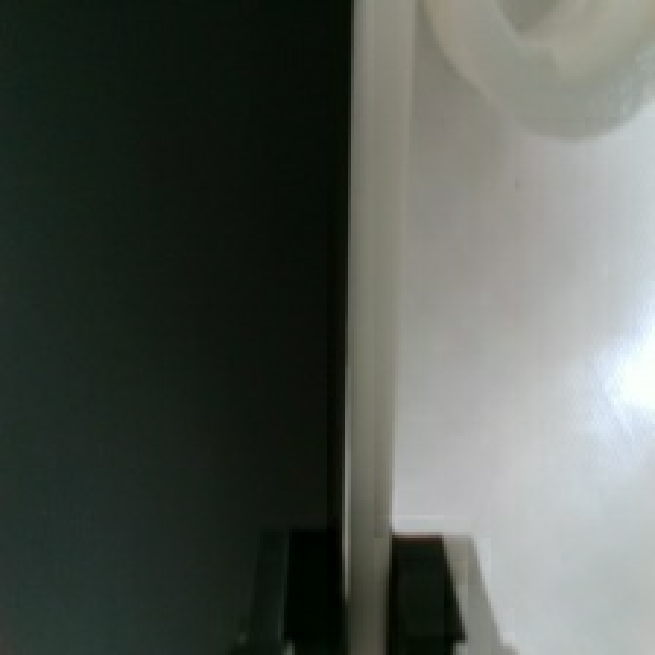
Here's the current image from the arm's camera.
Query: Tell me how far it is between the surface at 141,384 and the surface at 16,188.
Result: 3.7 cm
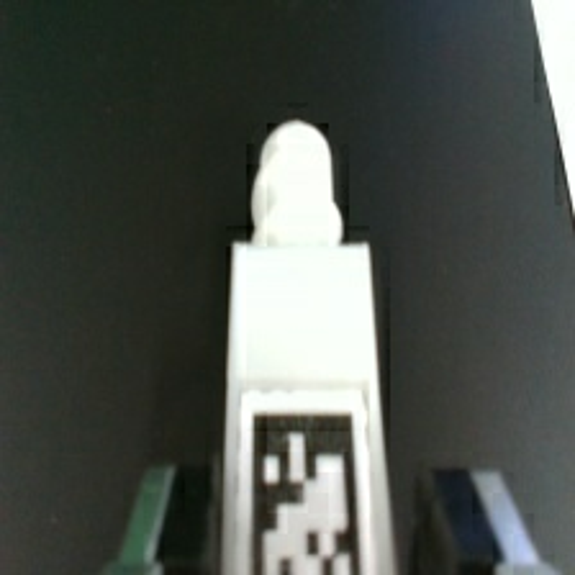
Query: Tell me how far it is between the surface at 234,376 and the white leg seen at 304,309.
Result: 1.7 cm
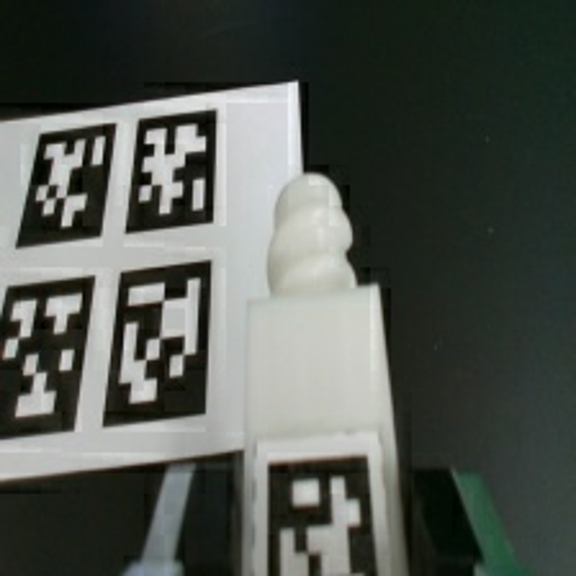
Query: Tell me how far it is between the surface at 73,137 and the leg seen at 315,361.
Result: 21.4 cm
